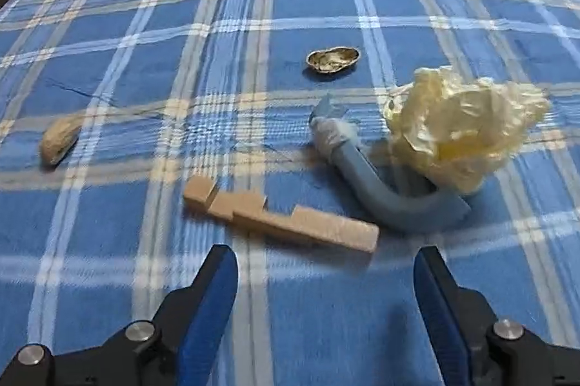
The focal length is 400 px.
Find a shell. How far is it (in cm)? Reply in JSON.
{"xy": [336, 58], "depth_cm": 20.9}
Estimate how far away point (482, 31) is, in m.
0.244
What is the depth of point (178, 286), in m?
0.130
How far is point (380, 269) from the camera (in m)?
0.140
